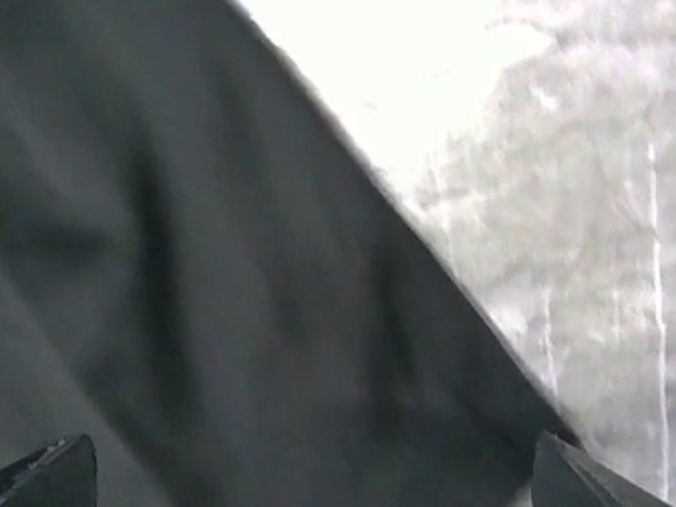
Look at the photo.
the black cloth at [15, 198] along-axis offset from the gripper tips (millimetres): 89
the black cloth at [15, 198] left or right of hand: left
